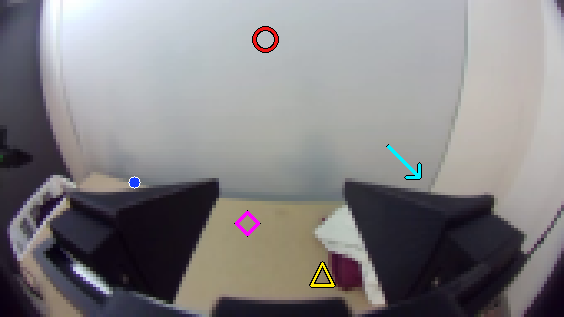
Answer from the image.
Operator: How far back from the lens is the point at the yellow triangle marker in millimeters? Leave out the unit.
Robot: 352
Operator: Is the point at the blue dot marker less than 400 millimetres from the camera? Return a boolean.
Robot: False
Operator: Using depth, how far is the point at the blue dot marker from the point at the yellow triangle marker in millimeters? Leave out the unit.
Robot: 910
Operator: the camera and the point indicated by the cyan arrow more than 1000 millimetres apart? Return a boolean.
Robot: False
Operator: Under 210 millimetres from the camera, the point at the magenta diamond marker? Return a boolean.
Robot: False
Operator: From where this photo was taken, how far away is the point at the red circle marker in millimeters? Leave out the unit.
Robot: 495
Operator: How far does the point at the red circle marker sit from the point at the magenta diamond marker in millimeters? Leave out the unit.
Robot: 491
